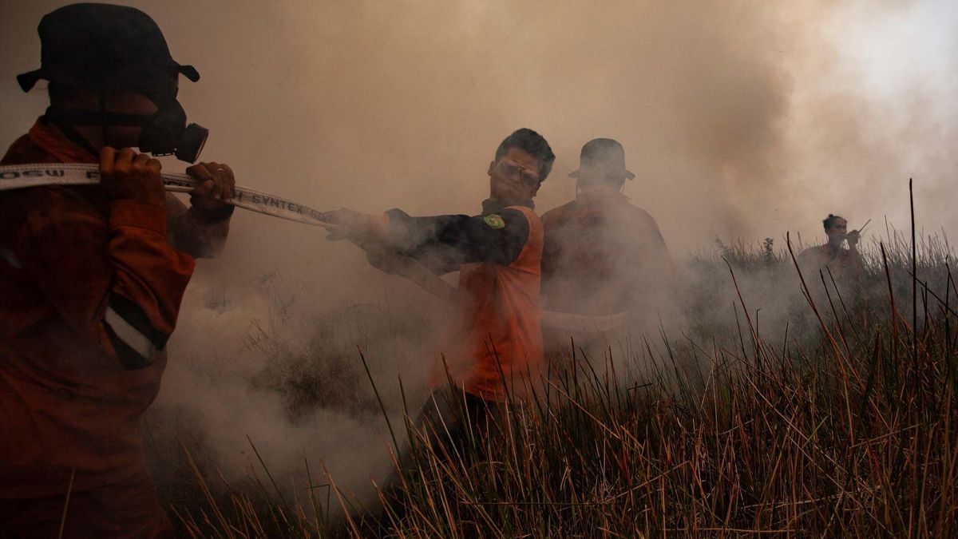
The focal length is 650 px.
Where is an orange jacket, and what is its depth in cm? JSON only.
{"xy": [497, 323], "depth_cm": 189.7}
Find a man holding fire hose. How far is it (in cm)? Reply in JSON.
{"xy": [480, 292], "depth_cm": 194.1}
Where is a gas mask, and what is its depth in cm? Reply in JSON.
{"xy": [154, 125], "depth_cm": 132.7}
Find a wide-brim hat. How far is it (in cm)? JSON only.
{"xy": [603, 159], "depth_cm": 266.7}
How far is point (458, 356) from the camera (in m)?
1.929
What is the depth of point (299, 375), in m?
2.318
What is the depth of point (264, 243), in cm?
223.9
